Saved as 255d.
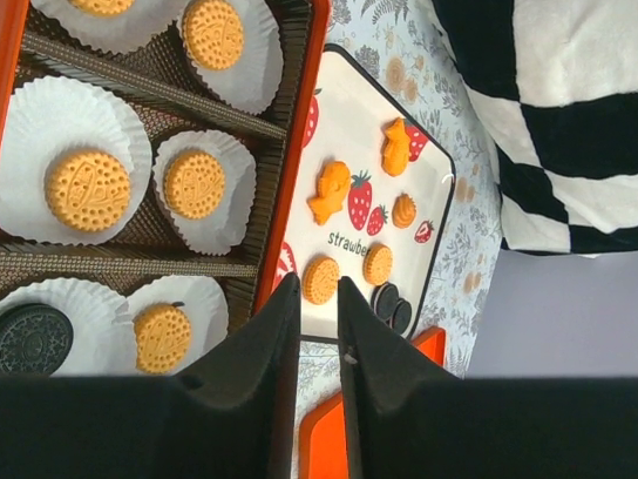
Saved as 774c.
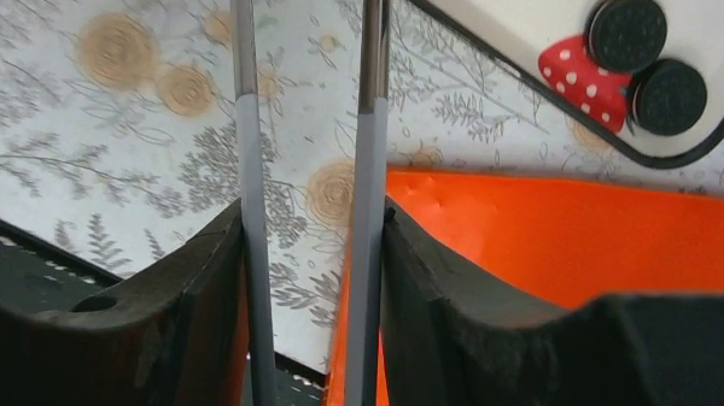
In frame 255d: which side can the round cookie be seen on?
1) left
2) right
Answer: 1
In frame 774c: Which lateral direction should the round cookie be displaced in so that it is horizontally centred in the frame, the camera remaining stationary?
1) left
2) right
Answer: 1
